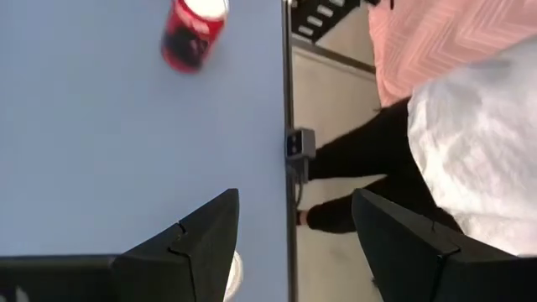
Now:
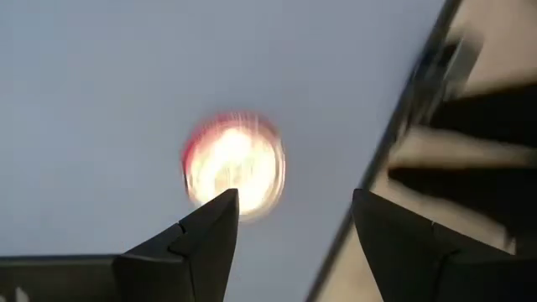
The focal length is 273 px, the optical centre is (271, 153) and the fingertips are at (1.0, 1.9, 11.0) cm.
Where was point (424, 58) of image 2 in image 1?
[288, 140]
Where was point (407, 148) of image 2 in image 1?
[304, 199]
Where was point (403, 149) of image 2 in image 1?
[303, 202]
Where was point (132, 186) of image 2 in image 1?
out of view
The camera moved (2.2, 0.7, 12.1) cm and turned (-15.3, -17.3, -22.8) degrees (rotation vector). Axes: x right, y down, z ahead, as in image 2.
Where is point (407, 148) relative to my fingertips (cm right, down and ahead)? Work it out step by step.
Match in image 1: (304, 199)
Lens distortion: small, but there's too little parallax to triangulate reliably
Depth ≈ 30.6 cm
Right of the camera ≈ 15.4 cm
Down from the camera ≈ -0.6 cm
Offset = (right, down, depth) - fingertips = (15.4, -0.6, 30.6) - (1.0, 1.9, 11.0) = (14.4, -2.5, 19.6) cm
Between the fingers? no
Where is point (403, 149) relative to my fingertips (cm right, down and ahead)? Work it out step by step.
Match in image 1: (303, 202)
Lens distortion: small
Without the rotation = (303, 202) rotated by (15.3, 17.3, 22.8) degrees = (380, 157)
Shift in x = 380 - 403 = -23 px
Pixels from centre = 380 - 271 = 109 px
Depth = (focal length * move right - pixels from centre * move ahead) / shift = (273 * 2.2 - 109 * 12.1) / (-23) = (600.6 - 1318.9) / (-23) = -718.3 / (-23) = 31.2 cm
Right of the camera ≈ 15.3 cm
Down from the camera ≈ -0.4 cm
Offset = (right, down, depth) - fingertips = (15.3, -0.4, 31.2) - (1.0, 1.9, 11.0) = (14.3, -2.3, 20.2) cm
Between the fingers? no
